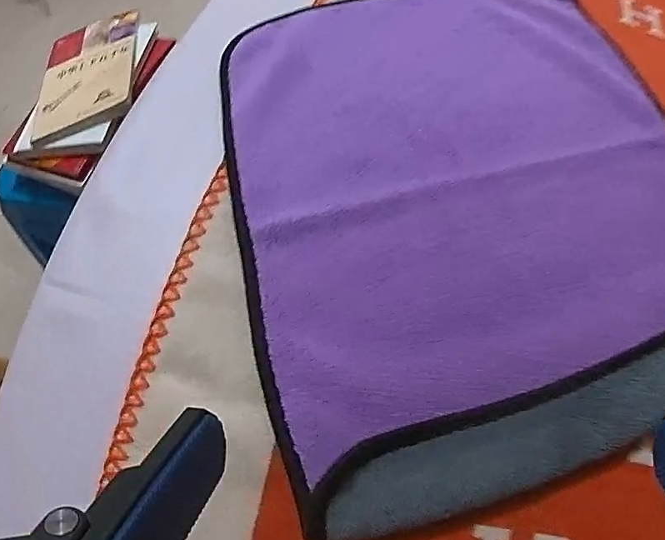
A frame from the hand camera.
What's the camera-distance offset of the point at (155,97) beyond the point at (351,214)?
Answer: 60mm
Is the purple towel seen at (471,205) nearer the camera than the point at (282,82), or is it the reverse?
Answer: The purple towel seen at (471,205)
Between the point at (75,176) and the point at (247,182), which is nearer the lens?
Answer: The point at (247,182)
I'd like to know the distance between the point at (247,182) and the point at (351,214).
Answer: 63mm
What's the z-distance of the point at (447,326) from the camera?
Answer: 241mm
How much distance separates the camera from the point at (503,239)?
Answer: 259mm
